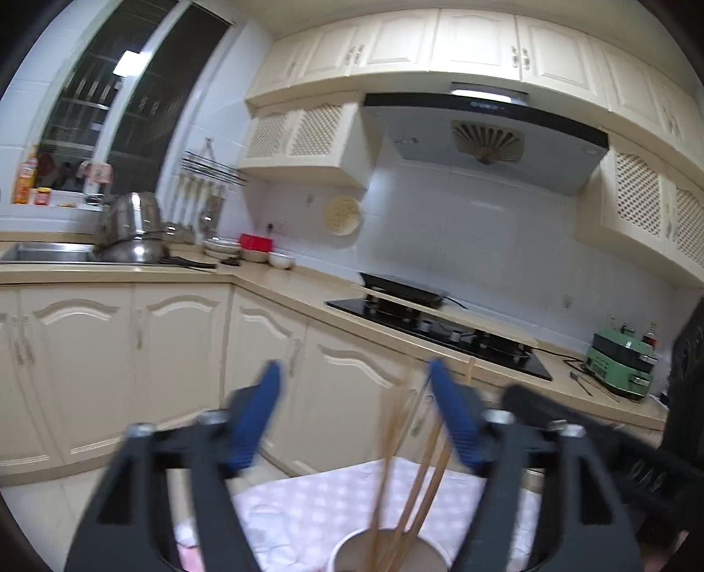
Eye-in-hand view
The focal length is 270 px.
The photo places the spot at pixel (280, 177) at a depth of 148.2 centimetres.
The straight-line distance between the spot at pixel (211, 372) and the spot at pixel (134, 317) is 46.2 centimetres.
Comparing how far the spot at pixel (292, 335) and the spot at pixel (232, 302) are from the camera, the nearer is the spot at pixel (292, 335).
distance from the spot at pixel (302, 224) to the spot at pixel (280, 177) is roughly 32.2 centimetres
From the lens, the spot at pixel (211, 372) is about 103.5 centimetres away.
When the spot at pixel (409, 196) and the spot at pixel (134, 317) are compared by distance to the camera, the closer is the spot at pixel (134, 317).
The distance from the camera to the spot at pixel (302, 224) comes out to 158.3 centimetres.
